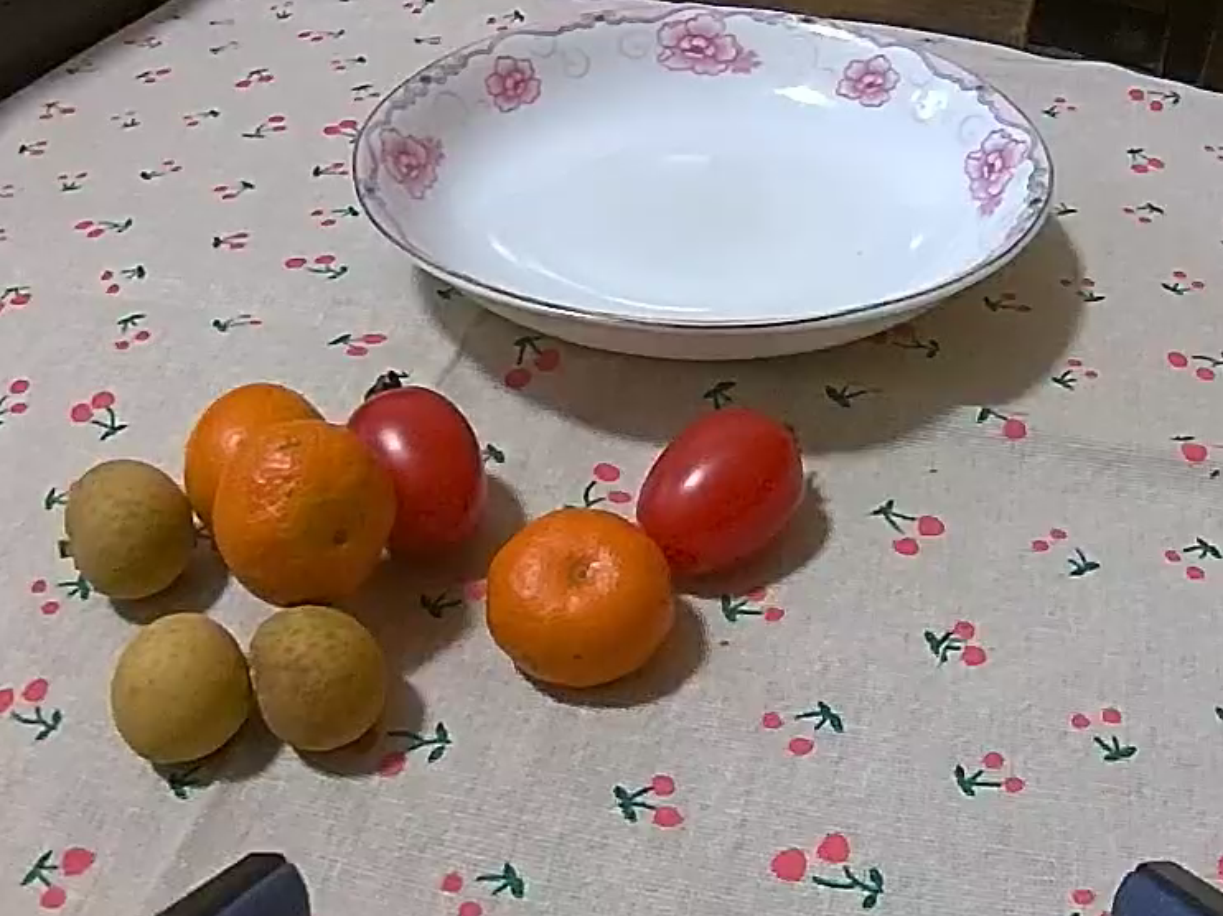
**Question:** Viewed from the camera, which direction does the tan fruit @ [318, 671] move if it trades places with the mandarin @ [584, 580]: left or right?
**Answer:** right

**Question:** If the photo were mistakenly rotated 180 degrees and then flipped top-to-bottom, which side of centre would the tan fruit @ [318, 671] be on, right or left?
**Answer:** right

